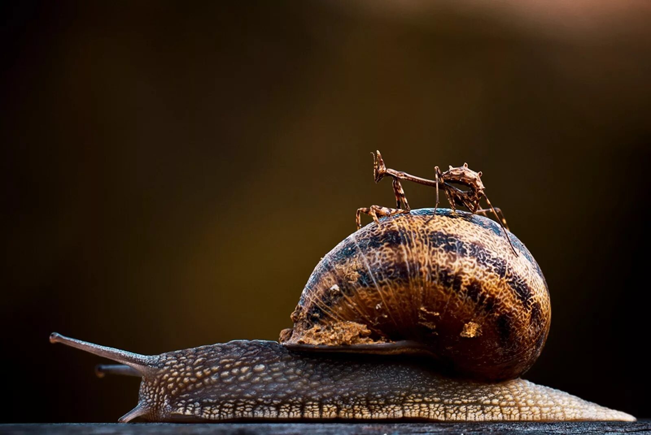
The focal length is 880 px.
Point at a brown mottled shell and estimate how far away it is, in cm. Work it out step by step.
Pixel: (428, 295)
Opposite edges: (303, 291), (547, 300)
Span in the image = sqrt((547 - 303)^2 + (300 - 291)^2) = 244 px
Physical span: about 3.0 cm
Distance = focal length * physical span / span in the image = 880 * 3.0 / 244 = 10.8 cm
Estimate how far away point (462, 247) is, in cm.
10.7
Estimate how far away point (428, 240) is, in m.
0.108
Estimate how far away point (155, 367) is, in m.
0.111
